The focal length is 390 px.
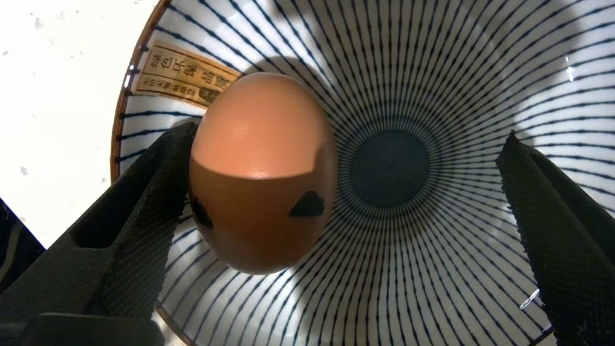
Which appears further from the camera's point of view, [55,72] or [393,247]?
[393,247]

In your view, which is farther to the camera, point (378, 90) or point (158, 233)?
point (378, 90)

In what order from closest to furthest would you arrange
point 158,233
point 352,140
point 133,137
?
1. point 158,233
2. point 133,137
3. point 352,140

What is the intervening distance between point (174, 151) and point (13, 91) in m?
0.062

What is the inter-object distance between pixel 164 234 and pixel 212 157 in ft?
0.081

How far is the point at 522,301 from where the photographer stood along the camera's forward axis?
16.0cm

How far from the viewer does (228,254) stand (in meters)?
0.108

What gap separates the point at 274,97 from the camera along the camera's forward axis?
101mm

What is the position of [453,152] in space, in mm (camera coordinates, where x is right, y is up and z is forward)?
(57, 8, 149)

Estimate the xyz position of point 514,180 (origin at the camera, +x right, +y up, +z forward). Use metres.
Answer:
(0.063, -0.002, 0.116)

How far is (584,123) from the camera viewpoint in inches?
5.52

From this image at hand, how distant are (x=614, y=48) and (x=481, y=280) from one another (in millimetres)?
99

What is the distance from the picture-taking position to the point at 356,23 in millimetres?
125

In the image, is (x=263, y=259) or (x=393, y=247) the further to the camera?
(x=393, y=247)

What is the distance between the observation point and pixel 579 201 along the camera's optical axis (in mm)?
94

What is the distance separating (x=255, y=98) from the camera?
100 mm

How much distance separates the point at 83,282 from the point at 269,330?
0.317 feet

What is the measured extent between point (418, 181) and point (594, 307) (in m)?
0.078

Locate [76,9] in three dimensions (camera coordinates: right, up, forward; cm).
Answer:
(-7.1, 5.0, 11.9)

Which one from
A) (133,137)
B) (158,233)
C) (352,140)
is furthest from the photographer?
(352,140)

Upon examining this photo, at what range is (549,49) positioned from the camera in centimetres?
13.2

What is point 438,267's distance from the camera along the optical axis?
0.165 metres

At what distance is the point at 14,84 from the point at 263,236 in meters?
0.096
